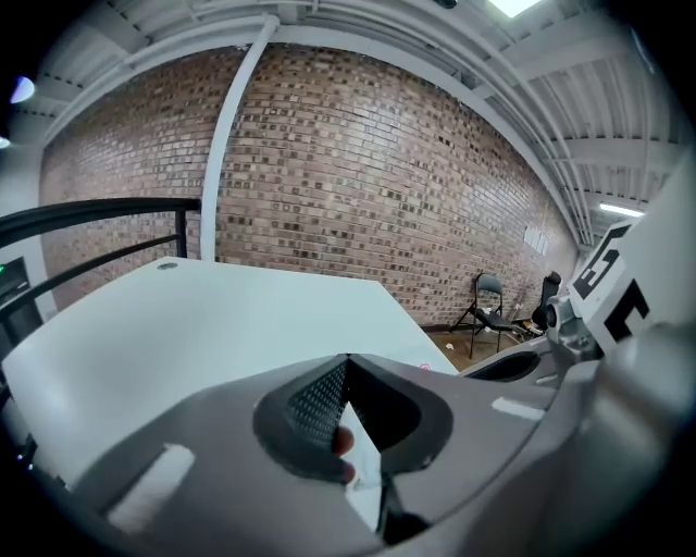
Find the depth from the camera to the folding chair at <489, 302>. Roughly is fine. As far as I can tell, the folding chair at <489, 302> is 182 centimetres from the camera.
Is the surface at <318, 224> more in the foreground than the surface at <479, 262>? Yes
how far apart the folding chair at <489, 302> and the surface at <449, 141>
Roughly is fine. Taking depth into account, the folding chair at <489, 302> and the surface at <449, 141> are 200 centimetres apart.
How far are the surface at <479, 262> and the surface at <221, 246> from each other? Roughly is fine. The distance from the surface at <479, 262> to the surface at <221, 246> is 241 centimetres.
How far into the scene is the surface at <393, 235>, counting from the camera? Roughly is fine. Measured from the camera, the surface at <393, 235> is 125 centimetres away.
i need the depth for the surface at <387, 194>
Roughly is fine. Looking through the camera, the surface at <387, 194> is about 112 centimetres away.
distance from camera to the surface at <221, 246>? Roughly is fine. The surface at <221, 246> has a depth from the camera of 101 centimetres.
